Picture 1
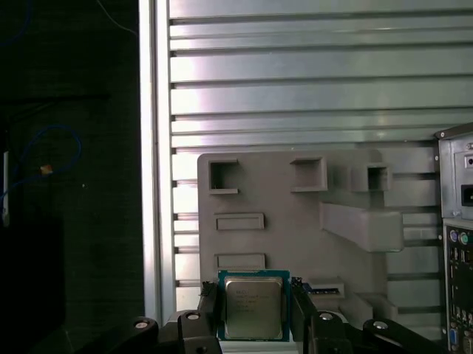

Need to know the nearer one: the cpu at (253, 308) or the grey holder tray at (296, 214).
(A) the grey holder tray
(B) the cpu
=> (B) the cpu
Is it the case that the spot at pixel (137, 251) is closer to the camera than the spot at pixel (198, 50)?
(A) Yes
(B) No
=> (B) No
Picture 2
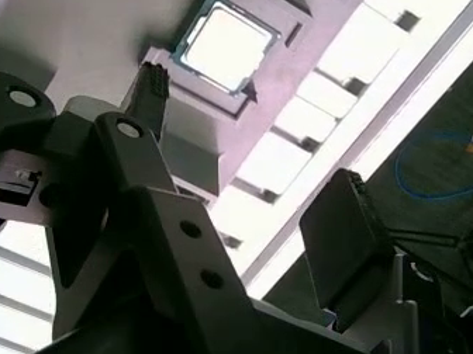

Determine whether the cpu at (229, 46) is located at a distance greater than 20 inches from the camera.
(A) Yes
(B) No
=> (B) No
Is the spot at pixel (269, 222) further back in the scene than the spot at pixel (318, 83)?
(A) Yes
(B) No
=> (A) Yes
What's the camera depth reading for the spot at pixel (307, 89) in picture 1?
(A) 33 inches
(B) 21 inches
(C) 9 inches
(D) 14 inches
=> (D) 14 inches
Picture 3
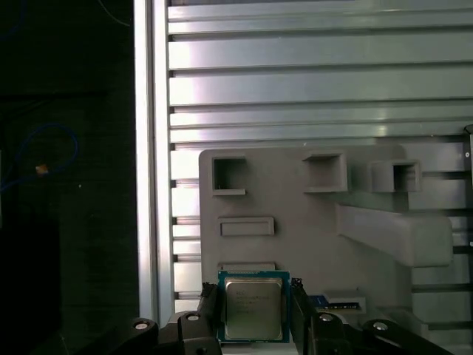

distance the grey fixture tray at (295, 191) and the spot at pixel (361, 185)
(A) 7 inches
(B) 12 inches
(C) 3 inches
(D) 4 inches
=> (C) 3 inches
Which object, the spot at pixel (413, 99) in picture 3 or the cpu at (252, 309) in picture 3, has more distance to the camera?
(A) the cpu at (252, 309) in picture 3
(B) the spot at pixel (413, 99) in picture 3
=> (B) the spot at pixel (413, 99) in picture 3
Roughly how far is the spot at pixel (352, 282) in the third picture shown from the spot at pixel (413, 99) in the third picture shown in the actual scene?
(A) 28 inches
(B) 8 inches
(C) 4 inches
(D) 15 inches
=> (B) 8 inches
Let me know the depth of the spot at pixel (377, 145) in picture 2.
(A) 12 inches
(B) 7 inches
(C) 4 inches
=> (A) 12 inches
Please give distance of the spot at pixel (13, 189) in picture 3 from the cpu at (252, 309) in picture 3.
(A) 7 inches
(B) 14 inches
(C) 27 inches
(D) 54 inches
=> (D) 54 inches
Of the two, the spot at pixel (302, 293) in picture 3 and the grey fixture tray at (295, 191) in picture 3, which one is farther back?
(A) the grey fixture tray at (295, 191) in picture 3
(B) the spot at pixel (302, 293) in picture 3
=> (A) the grey fixture tray at (295, 191) in picture 3
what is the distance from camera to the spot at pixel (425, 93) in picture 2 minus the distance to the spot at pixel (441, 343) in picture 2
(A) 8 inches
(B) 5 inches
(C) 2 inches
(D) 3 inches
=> (A) 8 inches
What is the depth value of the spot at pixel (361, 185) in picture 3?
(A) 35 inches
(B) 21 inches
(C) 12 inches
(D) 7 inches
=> (C) 12 inches
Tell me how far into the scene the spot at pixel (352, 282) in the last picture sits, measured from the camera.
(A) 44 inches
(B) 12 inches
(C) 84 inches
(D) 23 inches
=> (B) 12 inches
